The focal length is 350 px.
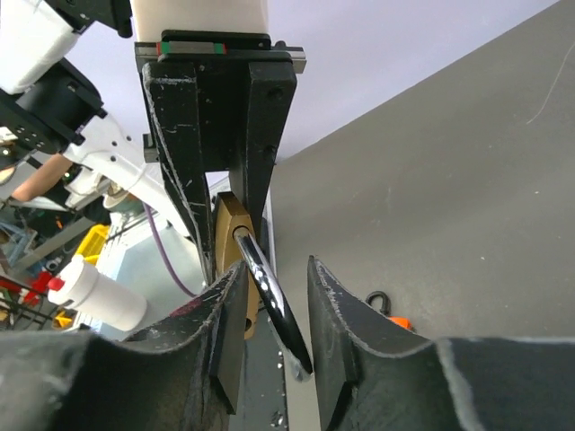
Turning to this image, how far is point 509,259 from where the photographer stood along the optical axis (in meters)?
0.397

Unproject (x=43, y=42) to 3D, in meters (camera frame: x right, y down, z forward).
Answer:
(-0.200, -0.145, 0.286)

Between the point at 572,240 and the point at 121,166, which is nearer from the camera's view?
the point at 572,240

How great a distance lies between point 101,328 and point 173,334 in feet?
2.741

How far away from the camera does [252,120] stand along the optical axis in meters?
0.171

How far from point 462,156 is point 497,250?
0.170 m

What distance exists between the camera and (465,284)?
0.408 meters

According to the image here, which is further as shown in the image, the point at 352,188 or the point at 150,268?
the point at 150,268

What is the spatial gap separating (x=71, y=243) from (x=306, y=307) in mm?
3348

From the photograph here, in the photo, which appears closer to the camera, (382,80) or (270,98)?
(270,98)

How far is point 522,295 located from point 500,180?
0.538 ft

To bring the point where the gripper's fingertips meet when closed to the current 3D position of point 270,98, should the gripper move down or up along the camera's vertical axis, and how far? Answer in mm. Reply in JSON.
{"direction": "up", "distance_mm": 77}

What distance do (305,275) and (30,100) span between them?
0.418 metres

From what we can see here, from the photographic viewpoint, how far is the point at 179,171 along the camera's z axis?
17.6cm

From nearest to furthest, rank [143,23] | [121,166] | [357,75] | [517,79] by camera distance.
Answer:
[143,23] < [121,166] < [517,79] < [357,75]

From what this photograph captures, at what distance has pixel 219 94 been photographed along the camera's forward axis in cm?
17.3

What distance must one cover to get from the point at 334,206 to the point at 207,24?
47.3 cm

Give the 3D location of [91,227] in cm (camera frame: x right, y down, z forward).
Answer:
(-173.2, 8.1, 308.4)

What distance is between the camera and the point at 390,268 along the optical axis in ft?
1.565

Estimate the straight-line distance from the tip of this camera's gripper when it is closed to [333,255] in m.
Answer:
0.405

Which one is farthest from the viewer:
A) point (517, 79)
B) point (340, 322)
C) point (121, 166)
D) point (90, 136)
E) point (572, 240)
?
point (517, 79)

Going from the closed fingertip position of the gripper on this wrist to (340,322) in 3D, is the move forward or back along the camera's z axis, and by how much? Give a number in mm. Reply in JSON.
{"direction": "back", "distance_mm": 66}

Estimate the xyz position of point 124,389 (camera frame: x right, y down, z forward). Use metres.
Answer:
(-0.018, 0.018, 0.038)

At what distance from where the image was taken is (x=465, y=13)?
0.646 m

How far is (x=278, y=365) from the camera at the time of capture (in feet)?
1.582

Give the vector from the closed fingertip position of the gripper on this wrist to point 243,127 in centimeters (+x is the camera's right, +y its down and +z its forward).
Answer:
(-1.9, -6.7, 3.2)

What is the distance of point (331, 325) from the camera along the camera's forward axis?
8.4cm
